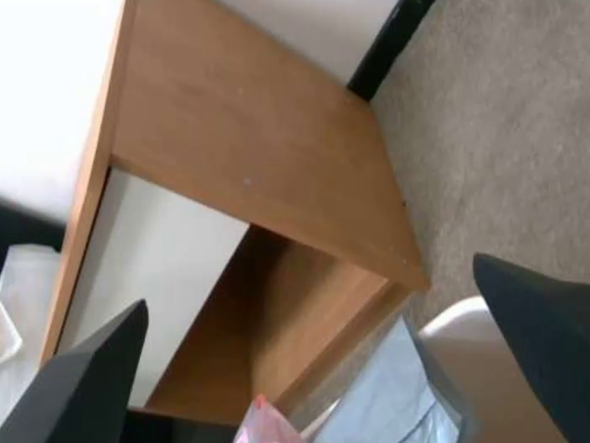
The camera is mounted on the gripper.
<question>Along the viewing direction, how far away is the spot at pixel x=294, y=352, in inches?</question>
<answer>roughly 26.7in</answer>
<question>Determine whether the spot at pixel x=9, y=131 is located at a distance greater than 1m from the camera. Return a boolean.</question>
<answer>false</answer>
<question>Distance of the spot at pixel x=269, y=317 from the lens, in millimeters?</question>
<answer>roughly 760mm</answer>
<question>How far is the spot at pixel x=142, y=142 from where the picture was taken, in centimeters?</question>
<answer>roughly 37.8cm</answer>
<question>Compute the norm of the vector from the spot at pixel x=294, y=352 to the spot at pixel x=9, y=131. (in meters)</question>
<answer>roughly 0.570m</answer>
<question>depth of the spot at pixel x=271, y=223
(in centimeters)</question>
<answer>roughly 43.9cm</answer>
